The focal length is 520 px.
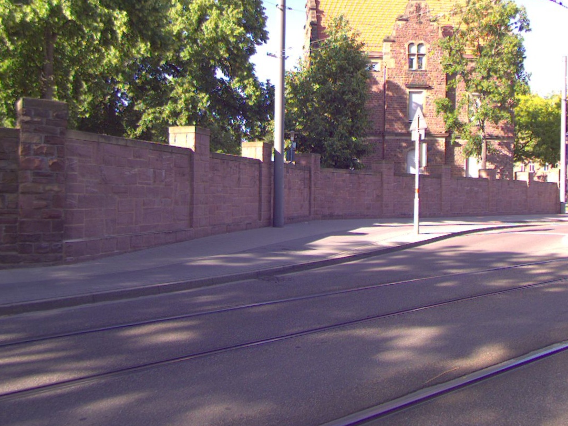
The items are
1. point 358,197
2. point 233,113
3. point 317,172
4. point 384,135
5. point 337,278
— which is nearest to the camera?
point 337,278

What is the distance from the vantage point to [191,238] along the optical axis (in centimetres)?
1243

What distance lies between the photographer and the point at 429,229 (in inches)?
682

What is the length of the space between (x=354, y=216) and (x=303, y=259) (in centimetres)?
1199

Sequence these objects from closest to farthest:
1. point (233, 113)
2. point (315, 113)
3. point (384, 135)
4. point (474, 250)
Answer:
point (474, 250), point (315, 113), point (233, 113), point (384, 135)

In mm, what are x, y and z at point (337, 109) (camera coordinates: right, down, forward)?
(2732, -5070, 26182)

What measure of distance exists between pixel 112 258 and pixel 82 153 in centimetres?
195

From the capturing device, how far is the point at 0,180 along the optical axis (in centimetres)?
867

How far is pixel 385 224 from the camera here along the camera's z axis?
18541 millimetres

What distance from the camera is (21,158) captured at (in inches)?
342

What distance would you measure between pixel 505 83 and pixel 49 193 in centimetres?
3523

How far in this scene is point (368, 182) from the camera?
23.8m

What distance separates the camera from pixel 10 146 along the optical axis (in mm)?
8647

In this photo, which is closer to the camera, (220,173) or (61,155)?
(61,155)

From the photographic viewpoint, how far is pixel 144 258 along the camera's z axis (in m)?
9.62

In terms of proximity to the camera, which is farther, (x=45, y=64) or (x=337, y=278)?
(x=45, y=64)

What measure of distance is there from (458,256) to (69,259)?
8052 millimetres

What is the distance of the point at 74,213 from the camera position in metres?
9.38

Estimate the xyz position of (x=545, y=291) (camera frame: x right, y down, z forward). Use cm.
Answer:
(392, 113, 781)

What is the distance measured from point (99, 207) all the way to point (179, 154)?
120 inches

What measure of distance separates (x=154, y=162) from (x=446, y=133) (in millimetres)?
36819

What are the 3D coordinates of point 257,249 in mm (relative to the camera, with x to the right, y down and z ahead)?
(-571, 746, 11179)

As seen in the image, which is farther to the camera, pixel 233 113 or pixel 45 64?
pixel 233 113
